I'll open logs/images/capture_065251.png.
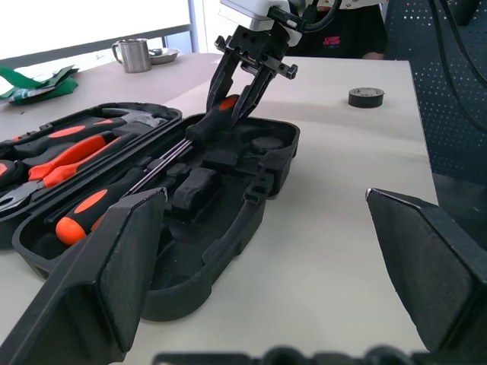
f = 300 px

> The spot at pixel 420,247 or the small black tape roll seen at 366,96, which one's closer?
The spot at pixel 420,247, I think.
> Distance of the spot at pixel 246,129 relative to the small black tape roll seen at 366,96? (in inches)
It comes to 8.8 in.
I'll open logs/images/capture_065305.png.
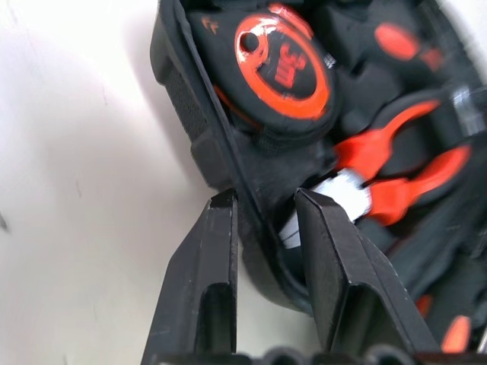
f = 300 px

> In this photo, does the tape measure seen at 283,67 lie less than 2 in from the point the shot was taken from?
No
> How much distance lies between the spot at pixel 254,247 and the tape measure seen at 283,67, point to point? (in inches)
approx 2.5 in
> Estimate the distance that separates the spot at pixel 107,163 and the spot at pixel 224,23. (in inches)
Estimated: 2.6 in.
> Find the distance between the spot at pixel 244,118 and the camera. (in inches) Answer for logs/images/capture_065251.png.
Maybe 12.1 in.
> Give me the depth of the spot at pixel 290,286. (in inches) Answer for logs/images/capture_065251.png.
Estimated at 7.0 in.
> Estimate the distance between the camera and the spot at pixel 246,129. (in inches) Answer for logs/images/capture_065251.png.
Its depth is about 12.9 in.
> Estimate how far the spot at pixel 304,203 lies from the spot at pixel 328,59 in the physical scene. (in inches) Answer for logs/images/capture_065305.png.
I'd say 3.0 in.
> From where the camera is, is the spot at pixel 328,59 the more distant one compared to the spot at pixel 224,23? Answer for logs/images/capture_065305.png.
Yes
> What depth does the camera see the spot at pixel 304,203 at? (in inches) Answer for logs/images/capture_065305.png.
About 3.7 in from the camera.
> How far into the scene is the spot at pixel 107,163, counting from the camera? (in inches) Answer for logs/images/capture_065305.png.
Roughly 4.5 in from the viewpoint.
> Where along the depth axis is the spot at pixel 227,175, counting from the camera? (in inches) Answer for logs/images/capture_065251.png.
Approximately 10.8 in.
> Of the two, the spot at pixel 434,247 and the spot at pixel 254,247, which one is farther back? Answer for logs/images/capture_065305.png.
The spot at pixel 434,247 is farther.
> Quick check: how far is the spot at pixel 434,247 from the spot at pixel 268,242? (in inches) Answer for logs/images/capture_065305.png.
The distance is about 3.2 in.
